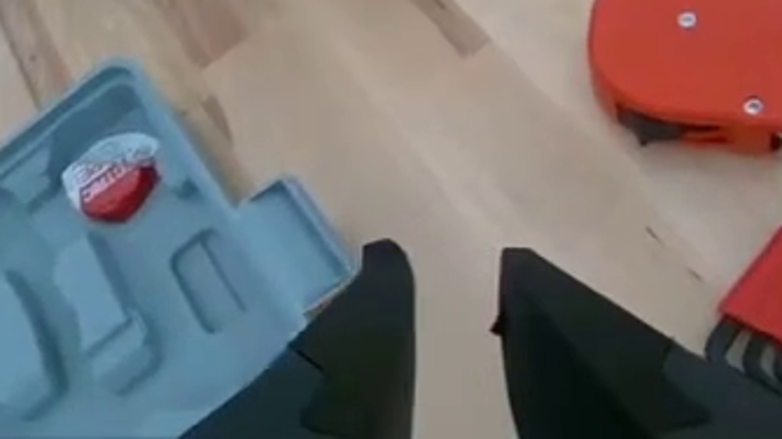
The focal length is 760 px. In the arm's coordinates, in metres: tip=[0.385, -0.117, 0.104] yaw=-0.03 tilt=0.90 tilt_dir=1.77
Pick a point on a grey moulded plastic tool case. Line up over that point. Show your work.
Grey moulded plastic tool case: at (36, 325)
Where the gripper would land: (542, 416)
Offset right in the image: about -0.155 m
Offset up in the image: about 0.031 m
Image right, in the arm's axes = (cos(yaw), sin(yaw)) = (cos(-0.03), sin(-0.03)) = (1.000, -0.030)
Image up, in the arm's axes = (-sin(yaw), cos(yaw)) = (0.030, 1.000)
Move = offset right * image right + offset up * image up = -0.155 * (1.000, -0.030) + 0.031 * (0.030, 1.000) = (-0.154, 0.036) m
New position = tip + move = (0.385, -0.117) + (-0.154, 0.036) = (0.231, -0.081) m
Length of the move = sqrt((-0.154)^2 + 0.036^2) = 0.158 m
Lined up already (within 0.02 m)? 0.158 >= 0.02, so no
